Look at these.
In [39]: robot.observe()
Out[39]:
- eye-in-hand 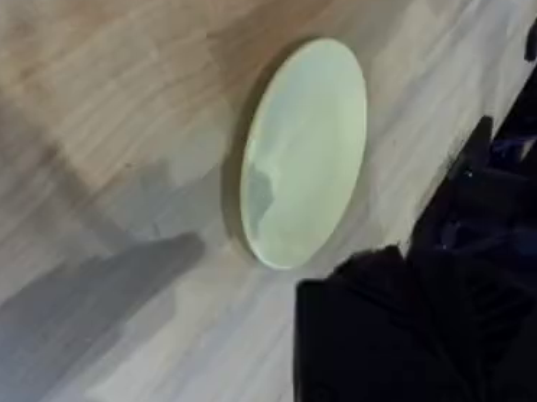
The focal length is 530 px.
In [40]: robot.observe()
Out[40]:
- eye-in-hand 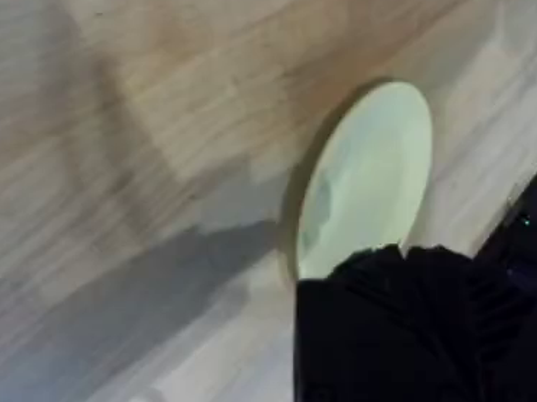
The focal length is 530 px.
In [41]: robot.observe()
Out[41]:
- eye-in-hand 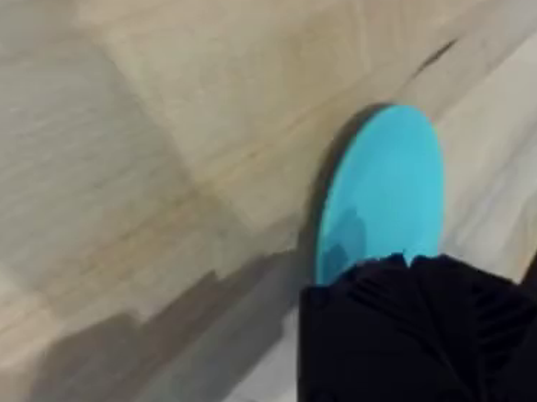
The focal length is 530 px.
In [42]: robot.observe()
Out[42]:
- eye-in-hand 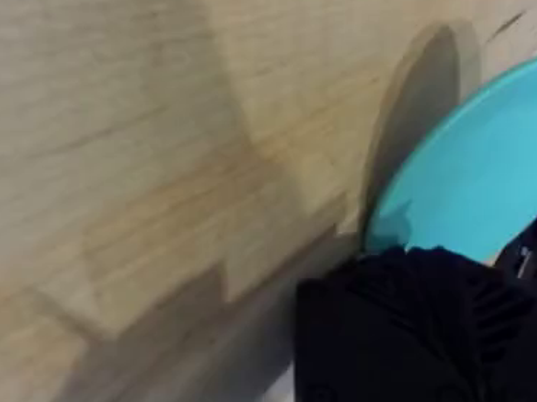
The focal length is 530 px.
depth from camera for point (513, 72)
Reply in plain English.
It's about 16.6cm away.

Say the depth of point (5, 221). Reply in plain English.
Looks like 7.2cm.

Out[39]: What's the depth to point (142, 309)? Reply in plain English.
Depth: 20.1cm.

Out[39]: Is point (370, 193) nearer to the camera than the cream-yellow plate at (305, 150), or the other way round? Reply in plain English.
The cream-yellow plate at (305, 150) is nearer the lens.

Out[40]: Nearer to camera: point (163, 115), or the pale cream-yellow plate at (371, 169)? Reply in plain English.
I'd say point (163, 115).

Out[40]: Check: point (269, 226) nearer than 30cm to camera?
yes

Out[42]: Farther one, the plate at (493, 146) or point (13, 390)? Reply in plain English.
It would be the plate at (493, 146).

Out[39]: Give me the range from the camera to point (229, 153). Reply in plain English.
Depth: 22.0cm.

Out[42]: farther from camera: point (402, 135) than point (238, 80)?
yes

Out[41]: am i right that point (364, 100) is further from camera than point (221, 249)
yes

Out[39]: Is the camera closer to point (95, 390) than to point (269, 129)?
yes

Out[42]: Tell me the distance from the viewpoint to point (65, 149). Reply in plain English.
Estimated at 7.6cm.

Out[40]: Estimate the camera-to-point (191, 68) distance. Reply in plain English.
Somewhere near 15.7cm.

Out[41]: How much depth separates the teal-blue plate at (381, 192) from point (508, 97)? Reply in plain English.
13.0cm more distance.

